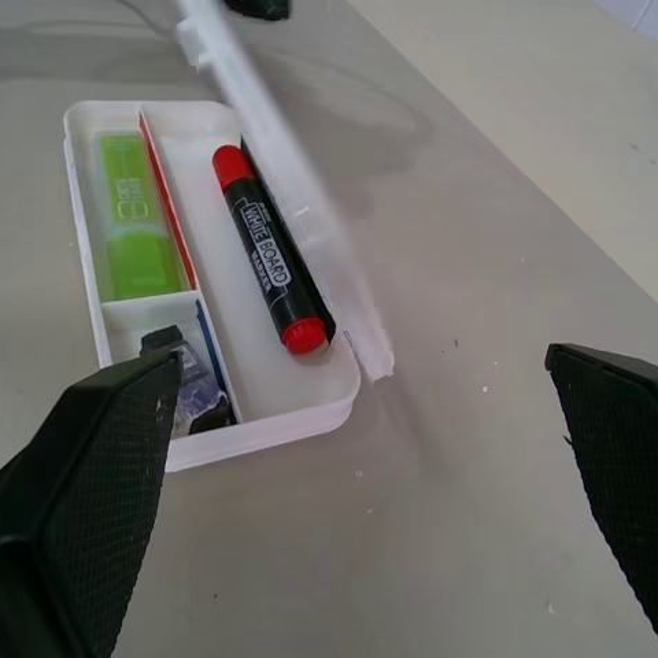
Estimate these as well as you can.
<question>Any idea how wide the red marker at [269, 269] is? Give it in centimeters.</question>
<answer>2.0 cm</answer>
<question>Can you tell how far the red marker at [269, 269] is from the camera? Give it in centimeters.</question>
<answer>22.7 cm</answer>
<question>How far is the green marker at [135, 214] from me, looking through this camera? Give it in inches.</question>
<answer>9.3 in</answer>
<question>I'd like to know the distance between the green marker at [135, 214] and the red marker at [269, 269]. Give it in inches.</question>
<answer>2.6 in</answer>
